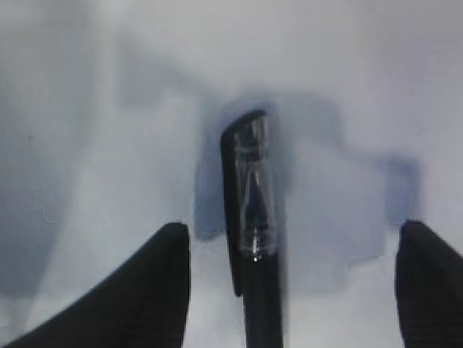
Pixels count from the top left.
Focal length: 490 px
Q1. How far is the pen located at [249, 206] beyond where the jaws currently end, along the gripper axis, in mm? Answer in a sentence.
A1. Depth-wise, along the approach, the pen located at [249, 206] lies in front of the fingers by 7 millimeters.

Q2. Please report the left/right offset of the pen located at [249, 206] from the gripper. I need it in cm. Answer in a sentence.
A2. The horizontal offset in the image from the tool tip to the pen located at [249, 206] is 1.1 centimeters left.

